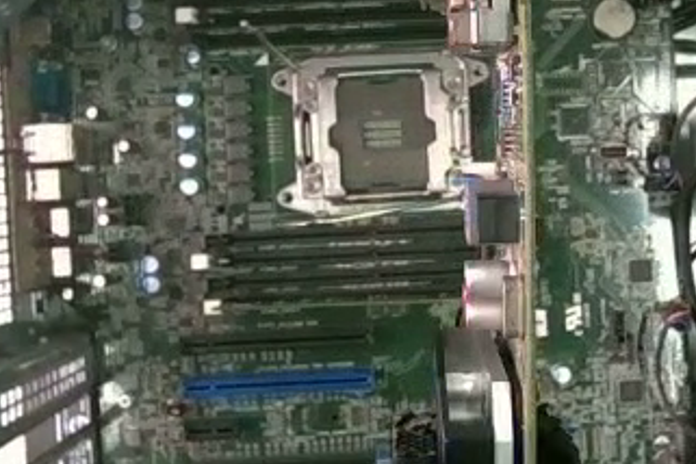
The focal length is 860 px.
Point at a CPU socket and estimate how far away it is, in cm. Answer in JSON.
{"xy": [380, 116], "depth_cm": 40.8}
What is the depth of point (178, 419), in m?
0.408
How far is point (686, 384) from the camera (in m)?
0.415
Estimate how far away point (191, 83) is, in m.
0.407
